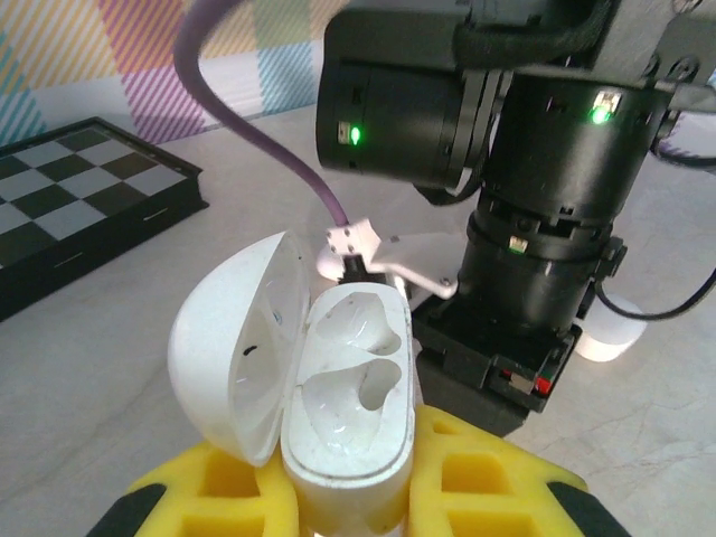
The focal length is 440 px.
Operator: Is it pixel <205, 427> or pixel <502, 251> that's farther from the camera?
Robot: pixel <502, 251>
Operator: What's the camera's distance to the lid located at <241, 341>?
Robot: roughly 0.061 m
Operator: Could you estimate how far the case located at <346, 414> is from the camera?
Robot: roughly 0.069 m
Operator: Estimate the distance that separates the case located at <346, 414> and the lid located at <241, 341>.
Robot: roughly 0.021 m
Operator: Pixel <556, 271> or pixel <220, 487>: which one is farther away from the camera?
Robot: pixel <556, 271>
